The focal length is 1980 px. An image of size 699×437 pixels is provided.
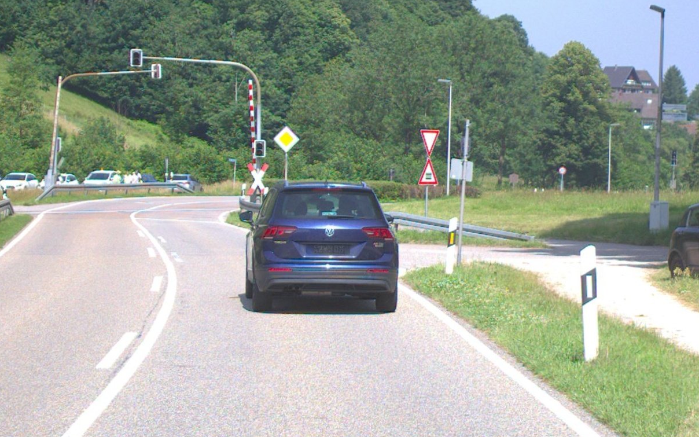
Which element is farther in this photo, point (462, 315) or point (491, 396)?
point (462, 315)

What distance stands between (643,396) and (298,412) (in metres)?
2.56

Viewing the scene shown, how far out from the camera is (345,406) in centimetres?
1458

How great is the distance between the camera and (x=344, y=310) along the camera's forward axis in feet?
82.7

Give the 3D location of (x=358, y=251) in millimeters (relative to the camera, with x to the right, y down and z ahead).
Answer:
(104, 392, 23580)

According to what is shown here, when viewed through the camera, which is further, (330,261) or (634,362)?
(330,261)

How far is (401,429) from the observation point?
43.0ft

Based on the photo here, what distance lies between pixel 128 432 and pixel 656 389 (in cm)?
420

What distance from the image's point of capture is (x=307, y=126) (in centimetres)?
6104

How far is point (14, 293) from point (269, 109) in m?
47.4

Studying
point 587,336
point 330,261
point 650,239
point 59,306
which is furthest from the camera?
point 650,239

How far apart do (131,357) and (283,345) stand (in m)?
1.99

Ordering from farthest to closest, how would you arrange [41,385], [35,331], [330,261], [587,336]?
[330,261]
[35,331]
[587,336]
[41,385]

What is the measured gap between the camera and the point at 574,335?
20365mm

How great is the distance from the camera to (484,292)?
2846 cm

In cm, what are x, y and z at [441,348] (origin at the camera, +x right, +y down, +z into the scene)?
(91, 128, 1970)

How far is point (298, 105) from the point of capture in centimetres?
6128

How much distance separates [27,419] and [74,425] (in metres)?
0.50

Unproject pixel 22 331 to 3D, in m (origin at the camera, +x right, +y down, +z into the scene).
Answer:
(-3.57, 1.23, 21.63)

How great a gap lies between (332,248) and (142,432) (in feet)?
35.9

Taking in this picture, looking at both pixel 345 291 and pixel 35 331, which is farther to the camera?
pixel 345 291

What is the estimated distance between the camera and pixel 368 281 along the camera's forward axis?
2345 cm

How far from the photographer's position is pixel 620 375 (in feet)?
51.9
